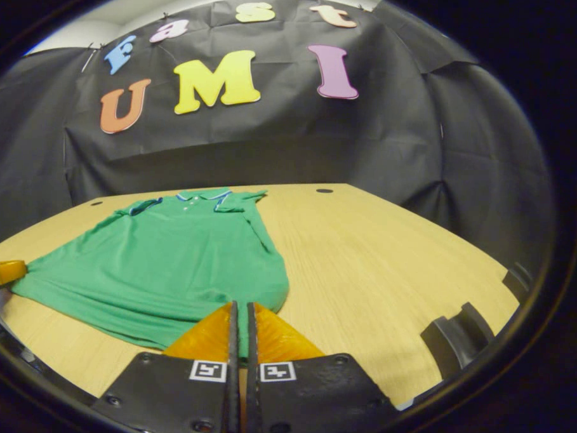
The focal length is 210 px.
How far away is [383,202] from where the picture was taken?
1.797 feet

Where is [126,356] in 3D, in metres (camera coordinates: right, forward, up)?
(-0.126, 0.086, -0.136)

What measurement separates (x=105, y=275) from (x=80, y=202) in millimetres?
932

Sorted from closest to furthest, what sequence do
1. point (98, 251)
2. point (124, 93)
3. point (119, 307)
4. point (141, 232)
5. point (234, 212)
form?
point (119, 307), point (98, 251), point (141, 232), point (234, 212), point (124, 93)

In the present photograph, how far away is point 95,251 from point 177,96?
737 mm

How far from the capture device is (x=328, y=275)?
233 millimetres

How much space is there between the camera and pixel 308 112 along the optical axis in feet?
2.114

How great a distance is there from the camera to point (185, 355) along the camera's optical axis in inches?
2.62

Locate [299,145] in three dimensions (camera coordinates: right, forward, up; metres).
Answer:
(0.048, 0.695, 0.291)

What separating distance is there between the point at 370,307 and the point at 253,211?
32.0 cm

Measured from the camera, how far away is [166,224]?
14.17 inches

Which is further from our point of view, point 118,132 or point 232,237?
point 118,132

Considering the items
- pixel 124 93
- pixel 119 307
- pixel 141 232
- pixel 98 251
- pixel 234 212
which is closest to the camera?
pixel 119 307

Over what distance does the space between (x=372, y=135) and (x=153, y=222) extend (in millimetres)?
797

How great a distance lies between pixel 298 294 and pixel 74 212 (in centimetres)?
85.7

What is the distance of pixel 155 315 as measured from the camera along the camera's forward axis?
5.56 inches

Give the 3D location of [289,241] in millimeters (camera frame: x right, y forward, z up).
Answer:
(2, 315, -44)

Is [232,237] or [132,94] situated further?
[132,94]

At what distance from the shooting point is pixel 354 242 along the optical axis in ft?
1.038

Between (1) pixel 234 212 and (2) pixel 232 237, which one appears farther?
(1) pixel 234 212

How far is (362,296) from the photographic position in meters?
0.194

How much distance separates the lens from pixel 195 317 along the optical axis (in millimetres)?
147

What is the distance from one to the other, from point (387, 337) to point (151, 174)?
2.929ft
